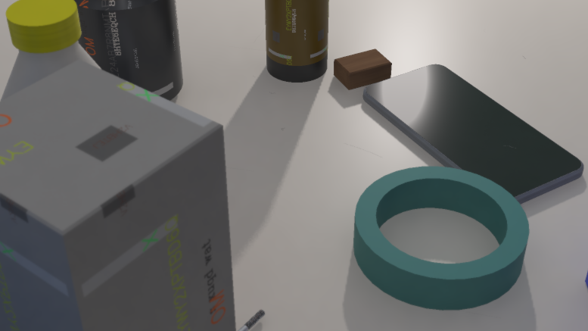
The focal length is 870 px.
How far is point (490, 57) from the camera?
70.5 centimetres

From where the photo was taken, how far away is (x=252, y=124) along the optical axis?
0.631 meters

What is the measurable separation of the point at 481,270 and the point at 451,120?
16.9 cm

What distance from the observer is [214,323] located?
33.5 centimetres

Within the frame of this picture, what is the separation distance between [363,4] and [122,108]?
51.2 centimetres

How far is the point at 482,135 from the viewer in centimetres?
60.5

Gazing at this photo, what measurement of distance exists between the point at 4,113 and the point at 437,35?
50.0 centimetres

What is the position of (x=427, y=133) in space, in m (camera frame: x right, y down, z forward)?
(0.092, -0.022, 0.607)

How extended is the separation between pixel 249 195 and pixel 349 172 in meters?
0.070

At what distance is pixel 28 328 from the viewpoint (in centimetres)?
30.0

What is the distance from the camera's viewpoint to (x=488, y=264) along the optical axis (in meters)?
0.480

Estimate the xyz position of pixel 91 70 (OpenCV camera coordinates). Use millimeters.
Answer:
(-74, -35, 318)

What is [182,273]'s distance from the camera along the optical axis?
304mm

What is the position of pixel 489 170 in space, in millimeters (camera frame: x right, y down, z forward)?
(128, 3, 573)

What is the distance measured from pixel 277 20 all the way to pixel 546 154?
21.6 cm

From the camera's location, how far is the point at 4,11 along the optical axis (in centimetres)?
77.2

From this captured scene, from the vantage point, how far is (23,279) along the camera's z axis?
0.922 ft

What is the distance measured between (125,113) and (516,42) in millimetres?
500
